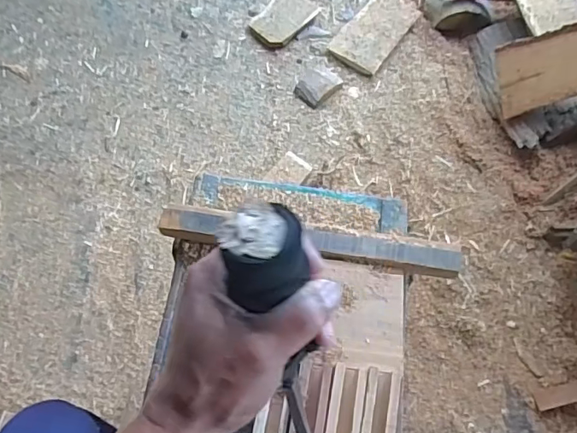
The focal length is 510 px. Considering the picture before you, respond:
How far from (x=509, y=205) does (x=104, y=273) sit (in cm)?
89.3

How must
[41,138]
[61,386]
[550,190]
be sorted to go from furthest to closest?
[41,138] > [550,190] > [61,386]

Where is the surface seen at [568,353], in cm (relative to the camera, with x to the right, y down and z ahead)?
(55.6, 27.2, 100.3)

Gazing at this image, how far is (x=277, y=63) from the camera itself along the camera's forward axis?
4.292ft

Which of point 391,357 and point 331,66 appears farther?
point 331,66

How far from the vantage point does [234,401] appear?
0.825 ft

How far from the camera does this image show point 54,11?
4.548ft

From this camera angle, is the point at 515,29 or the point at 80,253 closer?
the point at 80,253

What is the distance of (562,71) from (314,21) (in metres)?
0.62

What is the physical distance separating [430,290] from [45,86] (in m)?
1.04

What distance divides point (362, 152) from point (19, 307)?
31.74 inches

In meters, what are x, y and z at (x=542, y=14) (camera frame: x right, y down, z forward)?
(0.587, -0.468, 1.172)

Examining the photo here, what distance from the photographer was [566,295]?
3.467 feet

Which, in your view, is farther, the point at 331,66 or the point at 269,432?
the point at 331,66

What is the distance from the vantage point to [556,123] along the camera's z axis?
111.1 cm

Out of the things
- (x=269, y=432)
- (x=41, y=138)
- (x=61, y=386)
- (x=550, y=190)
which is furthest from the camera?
(x=41, y=138)

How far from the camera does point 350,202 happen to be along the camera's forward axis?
61.6 cm

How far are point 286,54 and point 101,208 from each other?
599 millimetres

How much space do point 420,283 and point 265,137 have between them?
48.7 cm

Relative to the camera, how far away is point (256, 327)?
251 mm

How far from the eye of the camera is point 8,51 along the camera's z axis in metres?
1.34

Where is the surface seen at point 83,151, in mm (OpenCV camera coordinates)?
(-476, -151, 1208)

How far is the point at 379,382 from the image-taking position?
474 mm
